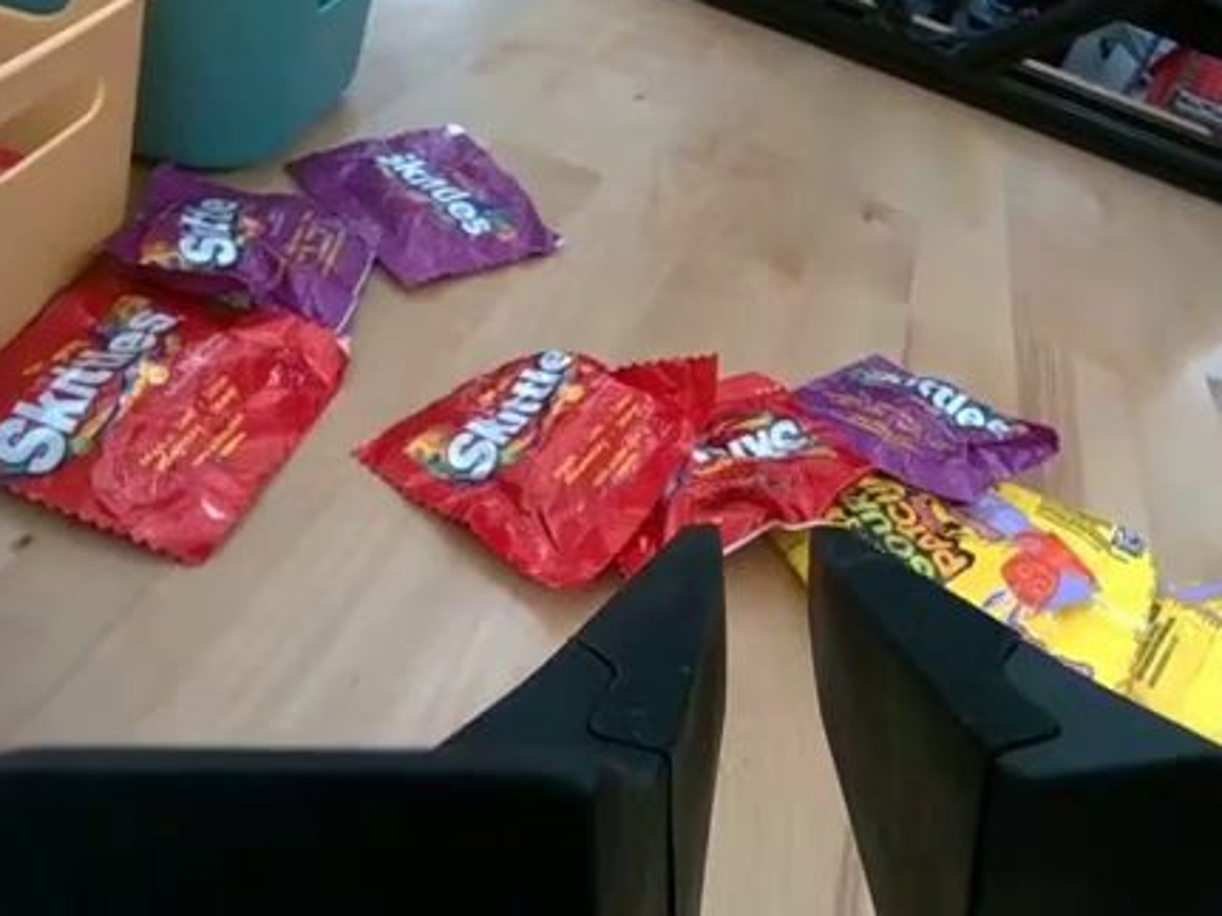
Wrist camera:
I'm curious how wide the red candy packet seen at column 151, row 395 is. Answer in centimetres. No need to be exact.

About 7 centimetres across.

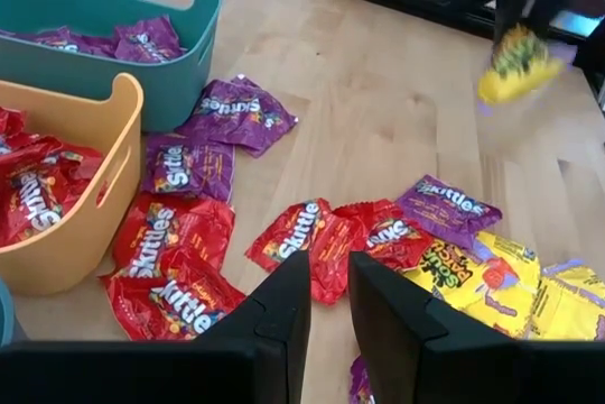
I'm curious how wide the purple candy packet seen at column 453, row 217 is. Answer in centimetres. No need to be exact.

About 7 centimetres across.

